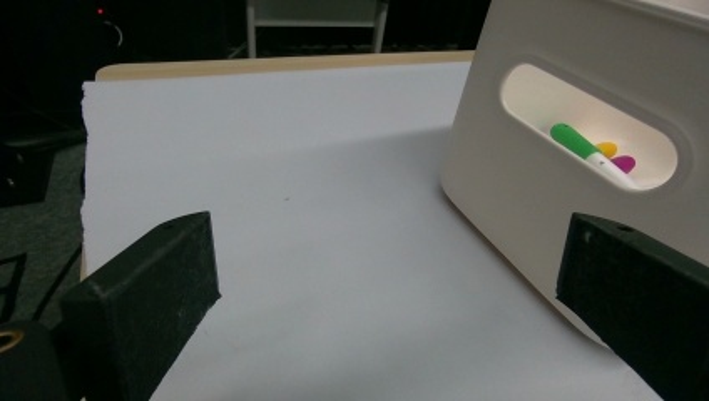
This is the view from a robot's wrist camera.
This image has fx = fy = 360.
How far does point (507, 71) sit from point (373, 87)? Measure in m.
0.228 m or so.

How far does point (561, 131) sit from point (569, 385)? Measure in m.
0.212 m or so.

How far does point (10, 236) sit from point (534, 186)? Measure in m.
1.381 m or so.

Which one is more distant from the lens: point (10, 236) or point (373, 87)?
Looks like point (10, 236).

